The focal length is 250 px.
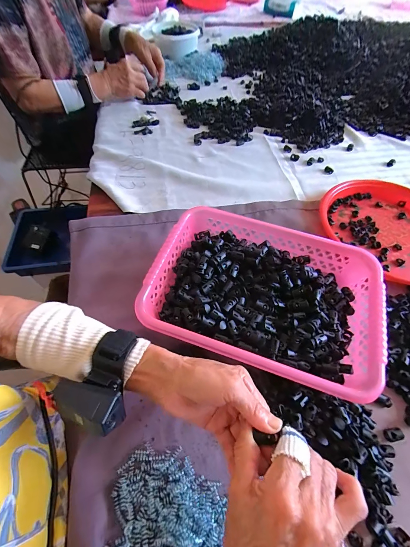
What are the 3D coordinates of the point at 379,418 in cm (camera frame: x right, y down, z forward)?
(22.8, 19.0, 32.9)

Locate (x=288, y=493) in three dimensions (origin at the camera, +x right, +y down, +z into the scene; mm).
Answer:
(57, 152, 174)

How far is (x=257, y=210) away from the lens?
51.2 cm

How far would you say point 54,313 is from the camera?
0.282 meters

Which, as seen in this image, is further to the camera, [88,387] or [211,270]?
[211,270]

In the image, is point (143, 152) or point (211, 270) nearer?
point (211, 270)

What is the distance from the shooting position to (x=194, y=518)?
26.7 centimetres

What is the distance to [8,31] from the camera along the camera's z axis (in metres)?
0.542

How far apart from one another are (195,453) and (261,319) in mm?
182

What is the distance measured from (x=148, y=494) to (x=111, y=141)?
0.710m

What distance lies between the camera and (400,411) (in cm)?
33.4

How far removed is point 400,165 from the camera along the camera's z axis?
611mm

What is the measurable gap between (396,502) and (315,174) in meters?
0.581

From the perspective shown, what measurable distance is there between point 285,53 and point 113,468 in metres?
1.199

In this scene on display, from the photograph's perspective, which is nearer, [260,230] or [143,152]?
[260,230]

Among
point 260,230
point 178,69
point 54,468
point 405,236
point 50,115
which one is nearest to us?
point 54,468

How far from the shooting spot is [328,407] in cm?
32.3

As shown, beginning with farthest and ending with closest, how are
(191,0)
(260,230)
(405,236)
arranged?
(191,0) > (405,236) > (260,230)

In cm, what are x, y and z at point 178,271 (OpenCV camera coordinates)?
(-3.9, -0.4, 37.3)

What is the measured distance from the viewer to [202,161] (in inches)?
23.97

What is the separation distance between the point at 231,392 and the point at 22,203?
4.382 feet

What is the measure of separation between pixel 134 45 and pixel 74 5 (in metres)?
0.210

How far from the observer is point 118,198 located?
522 mm
